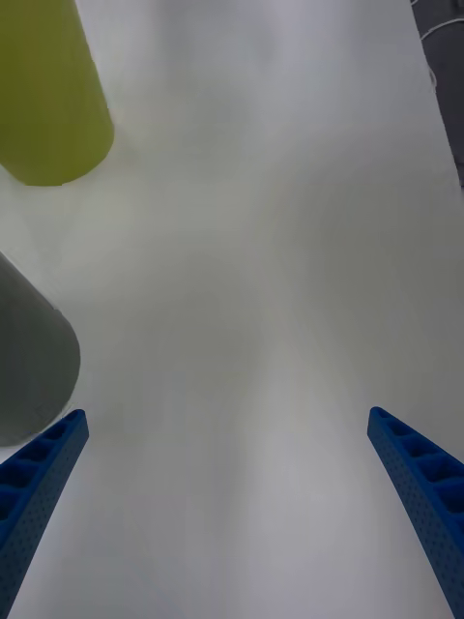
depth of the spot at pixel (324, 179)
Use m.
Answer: 0.47
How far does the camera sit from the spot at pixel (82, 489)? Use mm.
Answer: 355
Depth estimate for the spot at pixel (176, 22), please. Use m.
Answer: 0.59
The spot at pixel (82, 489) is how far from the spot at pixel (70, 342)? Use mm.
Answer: 140
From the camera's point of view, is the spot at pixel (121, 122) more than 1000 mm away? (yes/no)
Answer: no
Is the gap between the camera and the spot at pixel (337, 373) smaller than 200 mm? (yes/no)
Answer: no
